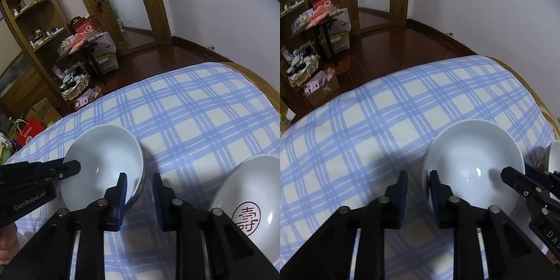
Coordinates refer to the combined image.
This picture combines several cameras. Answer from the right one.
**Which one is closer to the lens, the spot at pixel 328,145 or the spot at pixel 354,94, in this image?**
the spot at pixel 328,145

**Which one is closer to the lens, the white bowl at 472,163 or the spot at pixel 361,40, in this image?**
the white bowl at 472,163

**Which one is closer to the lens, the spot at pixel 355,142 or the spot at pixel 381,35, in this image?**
the spot at pixel 355,142

